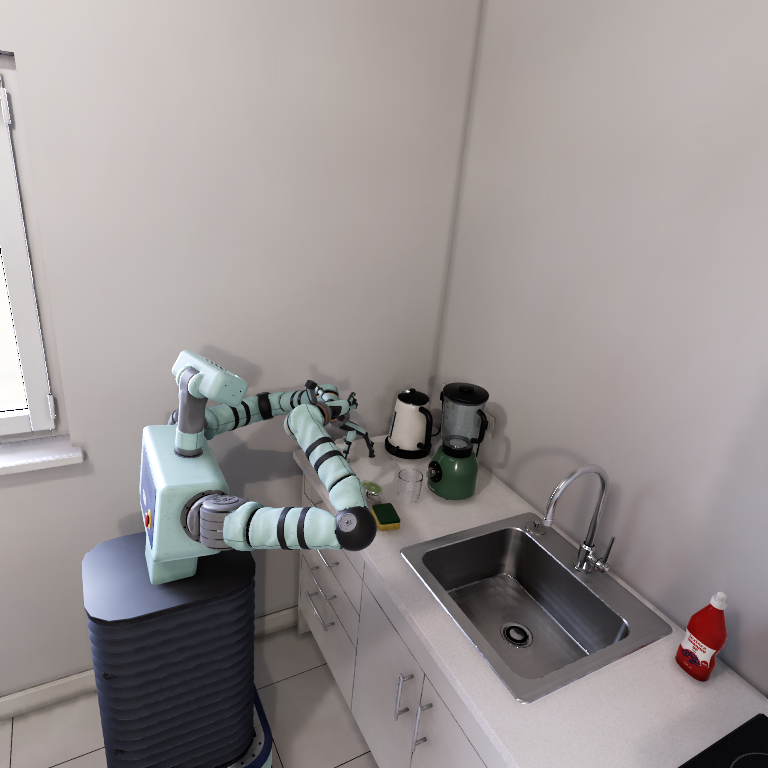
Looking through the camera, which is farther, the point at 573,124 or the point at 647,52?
the point at 573,124

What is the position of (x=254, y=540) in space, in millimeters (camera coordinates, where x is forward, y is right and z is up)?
(1166, -269, -325)

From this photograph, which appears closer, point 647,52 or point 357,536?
point 357,536

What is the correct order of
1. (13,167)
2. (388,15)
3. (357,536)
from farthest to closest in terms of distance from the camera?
(388,15) → (13,167) → (357,536)

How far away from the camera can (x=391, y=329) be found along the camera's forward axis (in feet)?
7.000

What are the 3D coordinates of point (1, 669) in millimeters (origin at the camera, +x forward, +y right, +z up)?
(1915, -1306, -975)

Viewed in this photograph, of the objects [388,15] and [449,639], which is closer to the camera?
[449,639]

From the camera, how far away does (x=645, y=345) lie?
56.26 inches

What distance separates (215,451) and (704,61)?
5.810 feet

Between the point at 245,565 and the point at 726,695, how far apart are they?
3.876 feet

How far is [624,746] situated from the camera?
111.9cm

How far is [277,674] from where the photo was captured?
2239 millimetres

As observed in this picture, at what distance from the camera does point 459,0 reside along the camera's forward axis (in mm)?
1779

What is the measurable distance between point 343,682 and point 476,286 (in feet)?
4.878

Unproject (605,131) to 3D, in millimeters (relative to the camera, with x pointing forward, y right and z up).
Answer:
(1463, 578, 659)

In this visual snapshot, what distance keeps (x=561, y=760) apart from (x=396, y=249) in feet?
5.101

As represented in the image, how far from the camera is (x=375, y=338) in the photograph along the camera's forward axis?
2115mm

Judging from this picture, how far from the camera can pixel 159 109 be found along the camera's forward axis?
1.512 meters

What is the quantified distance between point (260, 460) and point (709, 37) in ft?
5.842

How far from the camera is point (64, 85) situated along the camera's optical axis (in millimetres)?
1398

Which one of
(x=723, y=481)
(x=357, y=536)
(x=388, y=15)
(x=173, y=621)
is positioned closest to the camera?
(x=357, y=536)

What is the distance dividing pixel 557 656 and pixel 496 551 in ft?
1.125

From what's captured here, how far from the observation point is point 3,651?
6.213 feet
